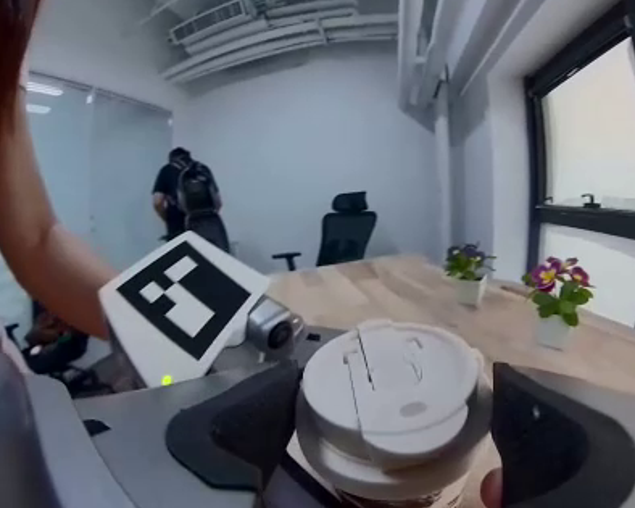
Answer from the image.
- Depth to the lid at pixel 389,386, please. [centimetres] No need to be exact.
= 8
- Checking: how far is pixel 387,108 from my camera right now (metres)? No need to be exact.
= 2.27
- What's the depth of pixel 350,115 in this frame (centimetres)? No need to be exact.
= 240
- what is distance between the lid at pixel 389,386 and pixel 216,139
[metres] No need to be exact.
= 3.46
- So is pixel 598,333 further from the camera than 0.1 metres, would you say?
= yep
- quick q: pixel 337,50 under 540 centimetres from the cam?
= yep
